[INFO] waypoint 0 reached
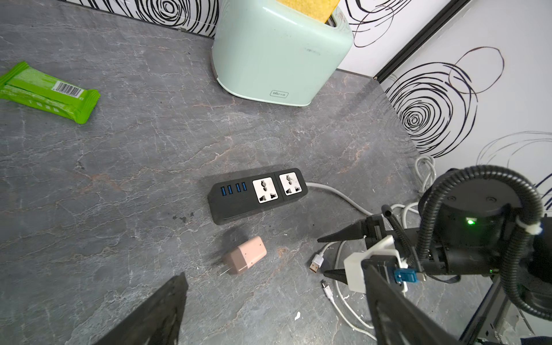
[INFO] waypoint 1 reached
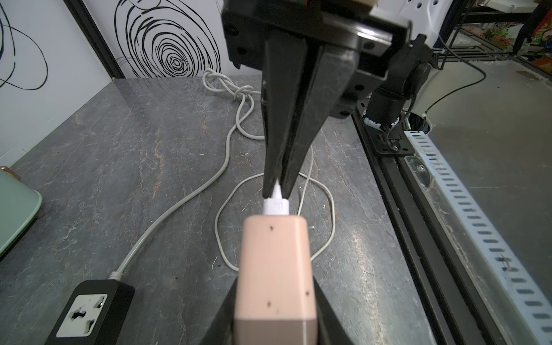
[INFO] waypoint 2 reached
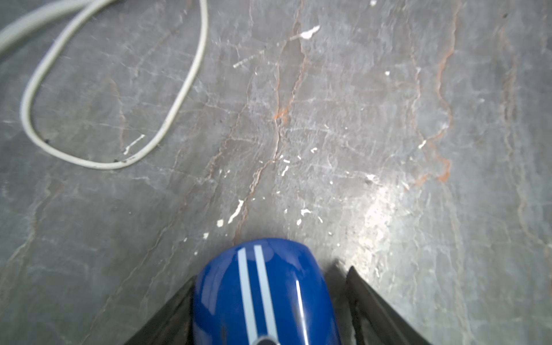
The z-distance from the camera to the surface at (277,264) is 75 millimetres.
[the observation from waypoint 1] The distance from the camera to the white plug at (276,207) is 105 millimetres.
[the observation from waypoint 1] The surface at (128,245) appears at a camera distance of 275 millimetres.
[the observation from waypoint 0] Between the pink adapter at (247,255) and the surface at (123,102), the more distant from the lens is the surface at (123,102).
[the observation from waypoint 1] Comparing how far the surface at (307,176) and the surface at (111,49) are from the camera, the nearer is the surface at (307,176).
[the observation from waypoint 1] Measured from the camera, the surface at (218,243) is 267 millimetres away.
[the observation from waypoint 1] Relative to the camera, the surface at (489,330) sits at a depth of 199 millimetres.
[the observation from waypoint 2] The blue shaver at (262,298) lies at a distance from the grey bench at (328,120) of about 97 millimetres.
